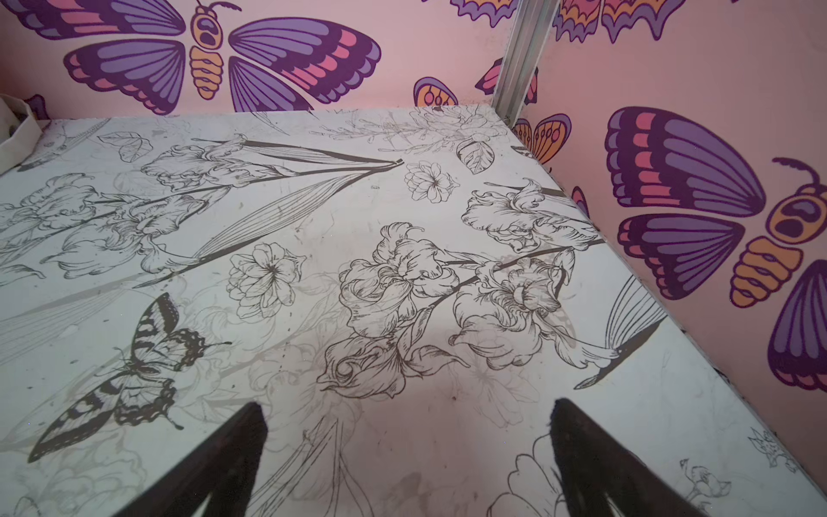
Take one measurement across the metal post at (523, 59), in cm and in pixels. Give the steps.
Physical size ~ 4.7 cm
Endpoints: (505, 53), (537, 64)
Apparent size = sqrt((537 - 505)**2 + (64 - 53)**2) = 34 px
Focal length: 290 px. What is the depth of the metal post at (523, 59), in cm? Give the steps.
Distance = focal length * physical size / apparent size = 290 * 4.7 / 34 = 40.1 cm
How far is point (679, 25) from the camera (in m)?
0.244
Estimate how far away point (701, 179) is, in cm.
24.1
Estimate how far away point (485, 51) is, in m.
0.417
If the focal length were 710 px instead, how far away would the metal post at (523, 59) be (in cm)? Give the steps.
Distance = focal length * physical size / apparent size = 710 * 4.7 / 34 = 98.1 cm
